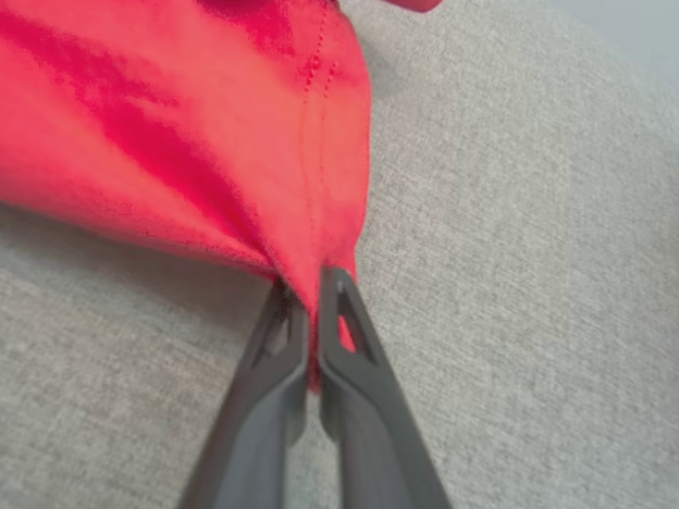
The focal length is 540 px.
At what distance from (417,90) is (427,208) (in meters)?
0.051

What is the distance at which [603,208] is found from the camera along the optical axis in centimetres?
19.9

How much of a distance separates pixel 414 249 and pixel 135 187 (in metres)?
0.076

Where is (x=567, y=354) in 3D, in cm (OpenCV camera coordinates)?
(6.3, 2.8, 15.6)

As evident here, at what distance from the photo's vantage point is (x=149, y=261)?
0.118 m

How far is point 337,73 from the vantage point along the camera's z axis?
14.9cm

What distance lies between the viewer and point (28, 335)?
102 millimetres

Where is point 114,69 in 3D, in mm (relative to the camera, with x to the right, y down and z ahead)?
(-51, -42, 116)

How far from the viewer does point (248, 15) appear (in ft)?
0.478

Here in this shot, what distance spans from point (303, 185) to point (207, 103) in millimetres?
29

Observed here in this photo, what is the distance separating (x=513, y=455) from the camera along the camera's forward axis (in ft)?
0.438

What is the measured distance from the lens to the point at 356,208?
13.1 centimetres

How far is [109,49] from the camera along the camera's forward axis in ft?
0.384

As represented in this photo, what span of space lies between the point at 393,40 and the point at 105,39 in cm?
11.2

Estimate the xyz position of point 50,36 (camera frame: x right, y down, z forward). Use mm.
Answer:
(-66, -50, 115)

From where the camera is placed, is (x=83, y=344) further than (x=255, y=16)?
No

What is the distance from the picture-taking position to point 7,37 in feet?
0.373

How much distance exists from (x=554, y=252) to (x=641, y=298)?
0.035 metres

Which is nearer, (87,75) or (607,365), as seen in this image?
(87,75)

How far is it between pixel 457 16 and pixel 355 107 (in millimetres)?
115
